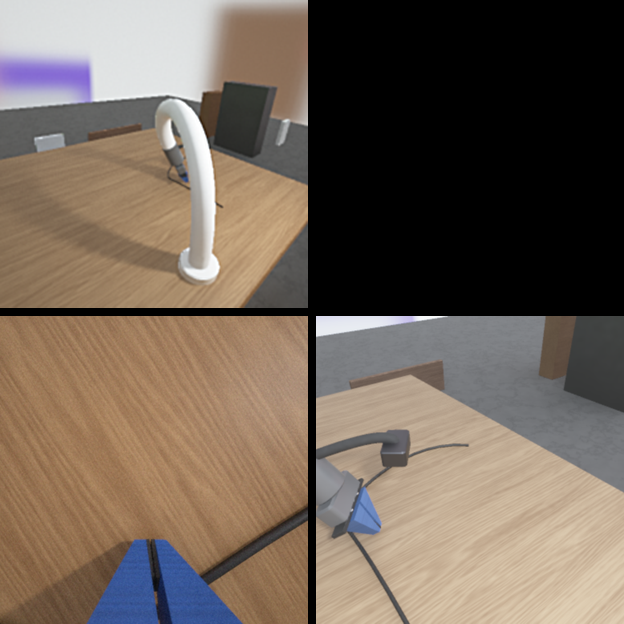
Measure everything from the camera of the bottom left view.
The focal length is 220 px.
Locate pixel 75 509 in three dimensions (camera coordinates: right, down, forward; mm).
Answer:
(-47, 24, 127)

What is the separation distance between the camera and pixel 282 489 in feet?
0.459

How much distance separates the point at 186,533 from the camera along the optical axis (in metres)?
0.135

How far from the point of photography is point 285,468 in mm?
140

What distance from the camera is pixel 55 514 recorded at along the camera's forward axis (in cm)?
12.6

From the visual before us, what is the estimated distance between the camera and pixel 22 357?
0.120 metres

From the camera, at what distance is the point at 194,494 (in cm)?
13.4

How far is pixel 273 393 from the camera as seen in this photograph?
137 mm

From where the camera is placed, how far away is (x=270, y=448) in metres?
0.138

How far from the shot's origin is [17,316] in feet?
0.391
